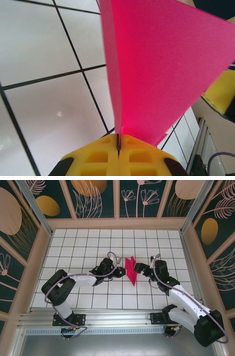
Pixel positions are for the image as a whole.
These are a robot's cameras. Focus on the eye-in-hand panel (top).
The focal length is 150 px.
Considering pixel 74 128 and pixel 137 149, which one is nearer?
pixel 137 149

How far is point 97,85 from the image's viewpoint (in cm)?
22.4

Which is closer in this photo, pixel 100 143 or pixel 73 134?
pixel 100 143

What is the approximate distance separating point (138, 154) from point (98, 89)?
163 mm

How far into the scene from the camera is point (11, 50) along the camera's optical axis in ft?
0.50

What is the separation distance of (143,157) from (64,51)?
0.18 m

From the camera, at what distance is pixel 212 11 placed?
46.4 centimetres

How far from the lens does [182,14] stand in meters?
0.06

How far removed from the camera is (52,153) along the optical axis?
15.3cm

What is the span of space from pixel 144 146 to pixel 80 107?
135mm

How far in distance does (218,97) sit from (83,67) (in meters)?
0.18

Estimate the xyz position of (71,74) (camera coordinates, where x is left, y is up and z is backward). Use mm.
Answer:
(61, 19, -197)

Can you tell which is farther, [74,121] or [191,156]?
[191,156]

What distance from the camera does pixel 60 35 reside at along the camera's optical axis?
20.0cm

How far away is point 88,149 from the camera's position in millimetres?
70

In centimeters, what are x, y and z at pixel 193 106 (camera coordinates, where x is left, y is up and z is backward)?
(-31.8, -7.4, -60.1)

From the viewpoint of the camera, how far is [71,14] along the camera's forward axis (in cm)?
22.6
